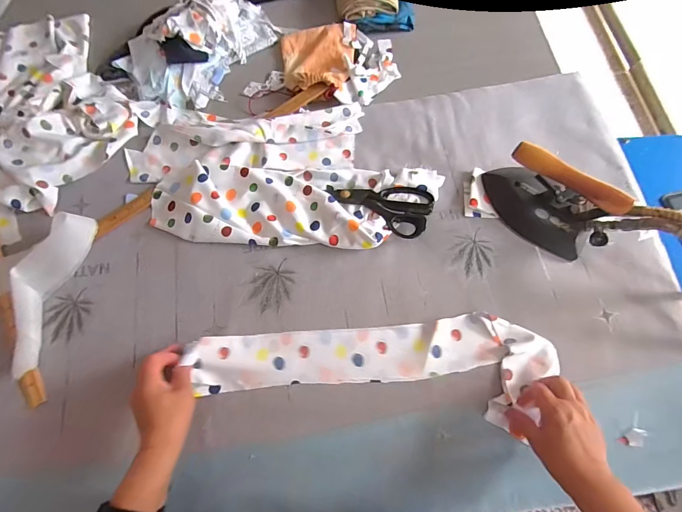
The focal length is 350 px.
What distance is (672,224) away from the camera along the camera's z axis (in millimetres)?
493

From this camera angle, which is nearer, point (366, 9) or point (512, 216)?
point (512, 216)

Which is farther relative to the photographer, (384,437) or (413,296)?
(413,296)

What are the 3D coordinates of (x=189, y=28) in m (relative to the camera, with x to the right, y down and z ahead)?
(-0.304, -0.455, 0.703)

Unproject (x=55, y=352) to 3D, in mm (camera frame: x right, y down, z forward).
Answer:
(-454, 154, 559)

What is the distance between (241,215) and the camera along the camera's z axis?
2.043ft

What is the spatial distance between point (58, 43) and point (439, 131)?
86.3 centimetres

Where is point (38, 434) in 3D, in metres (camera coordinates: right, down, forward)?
(-0.445, 0.262, 0.516)

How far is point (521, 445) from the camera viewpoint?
49.6 centimetres

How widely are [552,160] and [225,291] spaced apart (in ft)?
1.773

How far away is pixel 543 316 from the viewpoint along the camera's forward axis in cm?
56.2

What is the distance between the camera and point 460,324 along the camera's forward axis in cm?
55.4

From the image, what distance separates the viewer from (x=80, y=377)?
54.2cm

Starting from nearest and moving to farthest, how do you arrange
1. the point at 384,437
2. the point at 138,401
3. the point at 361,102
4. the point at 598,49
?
the point at 138,401
the point at 384,437
the point at 361,102
the point at 598,49

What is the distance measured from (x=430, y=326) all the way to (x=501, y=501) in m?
0.250

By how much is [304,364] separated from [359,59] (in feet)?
2.047

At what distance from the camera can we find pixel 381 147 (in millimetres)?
658

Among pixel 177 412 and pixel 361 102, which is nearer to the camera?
pixel 177 412

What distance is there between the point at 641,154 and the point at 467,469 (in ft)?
2.735

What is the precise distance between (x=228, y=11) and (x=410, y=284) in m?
0.679

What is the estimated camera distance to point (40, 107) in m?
0.704

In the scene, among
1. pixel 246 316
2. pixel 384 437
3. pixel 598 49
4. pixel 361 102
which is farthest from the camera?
pixel 598 49

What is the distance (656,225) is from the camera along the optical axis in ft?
1.658
